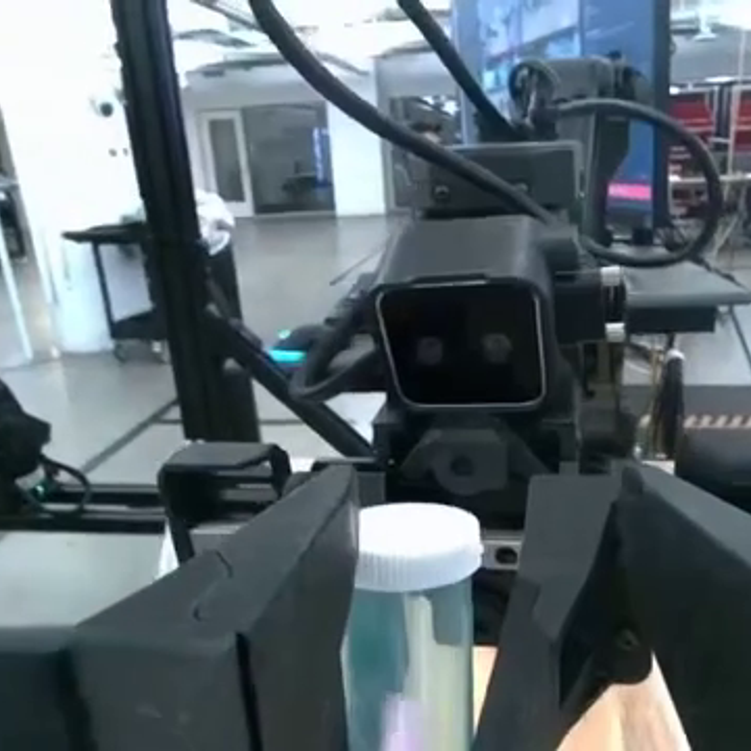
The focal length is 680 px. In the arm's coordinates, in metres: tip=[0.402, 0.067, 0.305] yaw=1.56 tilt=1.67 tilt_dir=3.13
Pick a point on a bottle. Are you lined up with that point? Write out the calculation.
Bottle: at (418, 606)
Spot straight below the gripper: (495, 547)
Error right in the image ≈ -0.013 m
Error up in the image ≈ -0.005 m
Image right, in the arm's axes = (cos(yaw), sin(yaw)) = (cos(1.56), sin(1.56)) = (0.011, 1.000)
Image up, in the arm's axes = (-sin(yaw), cos(yaw)) = (-1.000, 0.011)
Move = error right × image right + error up × image up = -0.013 × (0.011, 1.000) + (-0.005) × (-1.000, 0.011) = (0.005, -0.013) m
Target = tip + move = (0.402, 0.067) + (0.005, -0.013) = (0.407, 0.054) m
Length of the move = √(0.005² + (-0.013)²) = 0.014 m
Lined up (within 0.02 m)? 0.014 < 0.02, so yes
